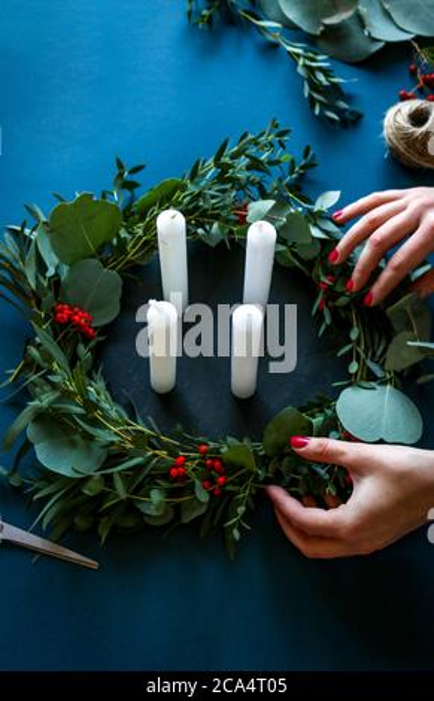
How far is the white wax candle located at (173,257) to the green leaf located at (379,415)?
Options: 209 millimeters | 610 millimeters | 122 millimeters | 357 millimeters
209 millimeters
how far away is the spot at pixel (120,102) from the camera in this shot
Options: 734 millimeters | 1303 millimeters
1303 millimeters
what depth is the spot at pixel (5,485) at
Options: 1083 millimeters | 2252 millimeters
1083 millimeters
